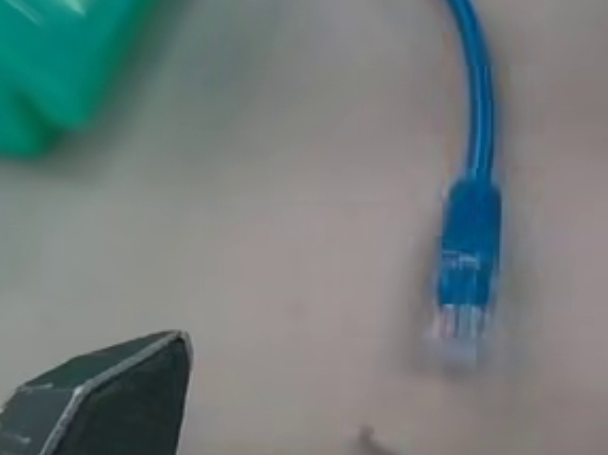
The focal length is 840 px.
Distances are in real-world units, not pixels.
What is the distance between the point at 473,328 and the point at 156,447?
0.220 feet

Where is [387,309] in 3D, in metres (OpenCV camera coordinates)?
(0.015, 0.014, 0.145)

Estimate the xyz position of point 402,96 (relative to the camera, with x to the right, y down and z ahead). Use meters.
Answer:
(0.021, -0.027, 0.179)

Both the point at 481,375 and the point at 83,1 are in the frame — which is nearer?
the point at 481,375

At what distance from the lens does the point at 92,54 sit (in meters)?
0.162

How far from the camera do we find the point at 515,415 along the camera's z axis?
12.8 centimetres

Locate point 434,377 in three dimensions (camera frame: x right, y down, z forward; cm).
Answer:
(2.1, 2.5, 13.5)

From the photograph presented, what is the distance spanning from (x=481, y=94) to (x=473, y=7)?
3.2 centimetres

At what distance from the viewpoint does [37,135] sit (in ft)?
0.581

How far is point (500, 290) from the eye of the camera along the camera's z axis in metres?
0.144

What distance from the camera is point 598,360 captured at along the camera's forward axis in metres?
0.130

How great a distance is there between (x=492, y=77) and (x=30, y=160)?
3.87 inches

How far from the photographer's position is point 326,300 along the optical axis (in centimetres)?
14.9

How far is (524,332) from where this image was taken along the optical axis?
0.137 metres

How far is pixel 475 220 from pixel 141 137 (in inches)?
3.00

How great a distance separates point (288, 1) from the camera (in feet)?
0.679

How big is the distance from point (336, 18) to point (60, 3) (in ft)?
0.210

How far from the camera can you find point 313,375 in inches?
5.49

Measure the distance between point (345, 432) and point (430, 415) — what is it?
14 millimetres
